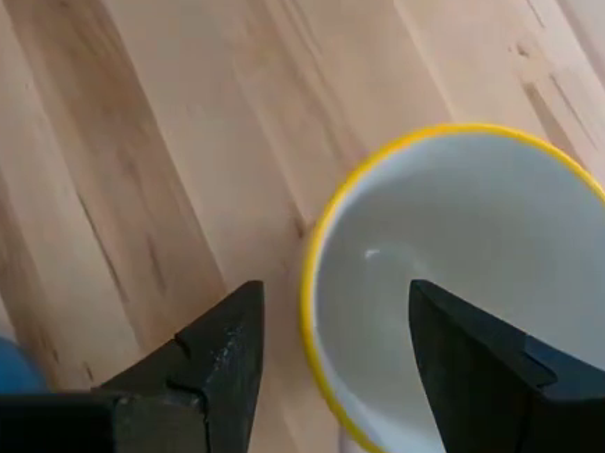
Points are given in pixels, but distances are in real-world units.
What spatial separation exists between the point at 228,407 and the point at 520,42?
0.805 ft

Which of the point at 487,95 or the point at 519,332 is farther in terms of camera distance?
the point at 487,95

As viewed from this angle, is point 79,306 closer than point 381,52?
Yes

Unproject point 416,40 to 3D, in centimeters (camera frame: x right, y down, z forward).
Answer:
(5.8, -9.5, 23.0)

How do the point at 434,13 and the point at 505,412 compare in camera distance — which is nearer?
the point at 505,412

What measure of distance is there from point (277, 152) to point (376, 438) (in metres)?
0.141

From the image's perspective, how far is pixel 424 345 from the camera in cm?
9.6

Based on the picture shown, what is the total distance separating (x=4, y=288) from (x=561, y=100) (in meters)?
0.281

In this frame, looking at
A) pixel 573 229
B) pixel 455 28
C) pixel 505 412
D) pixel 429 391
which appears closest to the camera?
pixel 505 412

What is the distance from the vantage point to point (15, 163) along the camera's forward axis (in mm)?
198

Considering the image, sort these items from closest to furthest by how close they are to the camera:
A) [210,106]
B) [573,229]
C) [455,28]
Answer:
[573,229]
[210,106]
[455,28]

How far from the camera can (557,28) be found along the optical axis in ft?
0.793

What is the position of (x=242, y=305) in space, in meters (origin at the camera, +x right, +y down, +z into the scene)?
(-0.012, 0.015, 0.088)

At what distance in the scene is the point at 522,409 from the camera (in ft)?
0.205

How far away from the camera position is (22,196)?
196mm

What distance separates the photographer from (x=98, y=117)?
0.205 m

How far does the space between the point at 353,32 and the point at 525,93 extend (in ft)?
0.309

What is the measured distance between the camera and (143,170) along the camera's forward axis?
0.669 feet

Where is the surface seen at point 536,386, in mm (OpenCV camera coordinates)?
(31, 21, 60)

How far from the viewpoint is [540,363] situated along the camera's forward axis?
0.217 ft

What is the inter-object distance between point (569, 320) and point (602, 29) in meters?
0.199

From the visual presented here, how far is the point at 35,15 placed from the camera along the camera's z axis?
0.209 meters

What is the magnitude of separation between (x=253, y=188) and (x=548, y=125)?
0.155 metres
